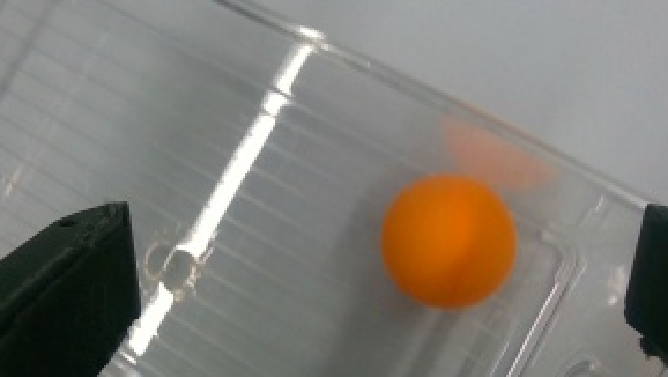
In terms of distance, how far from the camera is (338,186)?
185mm

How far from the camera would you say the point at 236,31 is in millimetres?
197

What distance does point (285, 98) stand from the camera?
191mm

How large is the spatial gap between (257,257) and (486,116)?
0.098 metres

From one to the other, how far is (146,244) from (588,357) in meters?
0.164

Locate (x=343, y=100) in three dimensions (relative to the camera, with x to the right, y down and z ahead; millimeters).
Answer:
(3, -33, 188)

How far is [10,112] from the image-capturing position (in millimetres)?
208

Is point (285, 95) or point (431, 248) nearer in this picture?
point (431, 248)

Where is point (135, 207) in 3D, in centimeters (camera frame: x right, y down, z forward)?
(-7.7, 0.7, 19.5)

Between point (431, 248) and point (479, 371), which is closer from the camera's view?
point (431, 248)

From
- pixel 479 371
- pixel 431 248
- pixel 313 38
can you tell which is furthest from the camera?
pixel 313 38

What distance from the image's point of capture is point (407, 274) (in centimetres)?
14.3

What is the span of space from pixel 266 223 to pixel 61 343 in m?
0.122

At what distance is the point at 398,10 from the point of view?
189 millimetres

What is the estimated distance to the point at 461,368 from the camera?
17.3cm

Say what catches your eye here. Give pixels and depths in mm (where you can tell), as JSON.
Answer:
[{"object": "orange ball", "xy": [447, 239], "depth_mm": 137}, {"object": "clear tray", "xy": [79, 142]}]

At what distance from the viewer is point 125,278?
0.082 metres

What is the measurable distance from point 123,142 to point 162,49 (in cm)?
4.0
